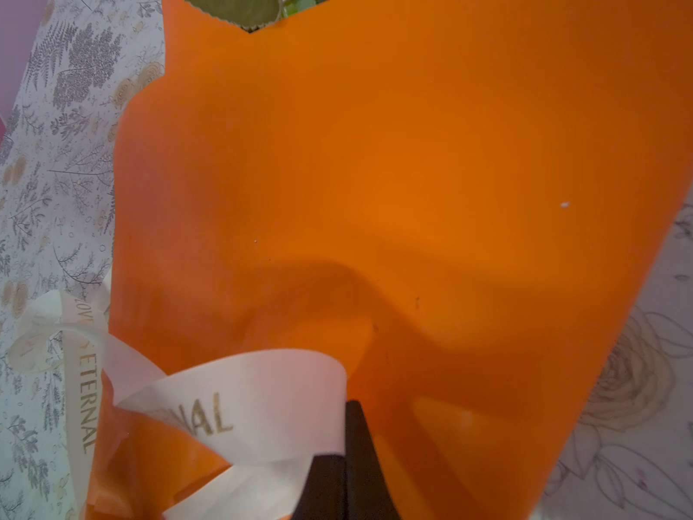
Question: Does the point at x=124, y=22 or the point at x=501, y=339 sit farther from the camera?
Answer: the point at x=124, y=22

Question: What depth does the camera see the white ribbon at x=276, y=405 at?
Answer: around 8.0 centimeters

Question: Distance of the point at x=261, y=287 from the lens?
Answer: around 12.6 centimeters

